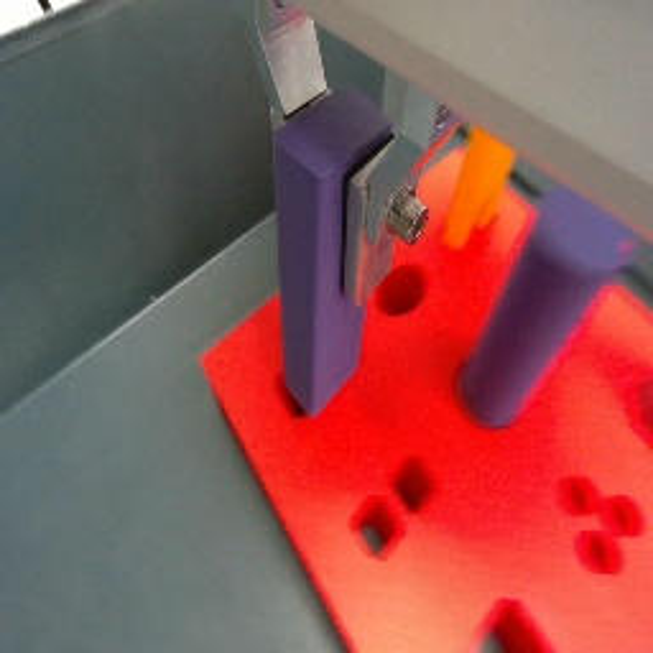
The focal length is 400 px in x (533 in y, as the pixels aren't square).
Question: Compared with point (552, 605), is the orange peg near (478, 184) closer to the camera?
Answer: no

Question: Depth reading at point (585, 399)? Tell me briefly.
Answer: 22.1 cm from the camera.

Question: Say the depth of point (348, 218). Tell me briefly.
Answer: It's 13.3 cm away.

